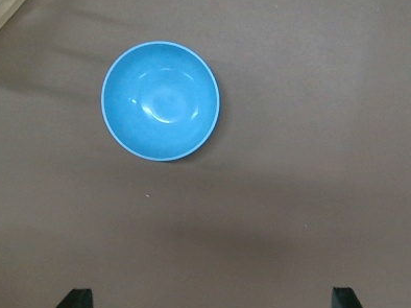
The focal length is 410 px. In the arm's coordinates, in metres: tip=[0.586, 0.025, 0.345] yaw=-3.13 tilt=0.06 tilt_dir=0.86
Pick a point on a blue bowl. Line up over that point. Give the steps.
Blue bowl: pixel (160, 99)
Going straight down, the gripper lands at: (242, 155)
Error right in the picture ≈ -0.100 m
Error up in the picture ≈ 0.072 m
Picture right, in the arm's axes = (cos(yaw), sin(yaw)) = (cos(-3.13), sin(-3.13)) = (-1.000, -0.012)
Picture up, in the arm's axes = (-sin(yaw), cos(yaw)) = (0.012, -1.000)
Move = error right × picture right + error up × picture up = -0.100 × (-1.000, -0.012) + 0.072 × (0.012, -1.000) = (0.101, -0.071) m
New position = tip + move = (0.586, 0.025) + (0.101, -0.071) = (0.687, -0.046) m
Length of the move = √(0.101² + (-0.071)²) = 0.123 m
Already lined up (within 0.02 m)? 0.123 ≥ 0.02, so no
